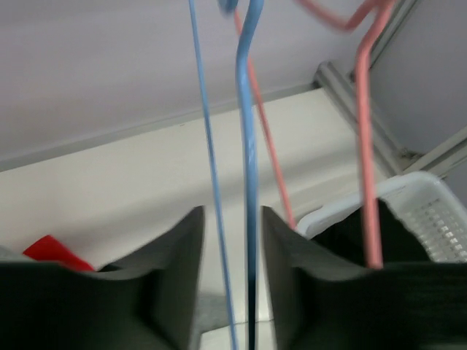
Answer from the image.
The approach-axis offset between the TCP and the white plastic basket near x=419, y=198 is 18.9 cm.
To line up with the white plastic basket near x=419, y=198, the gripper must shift right.
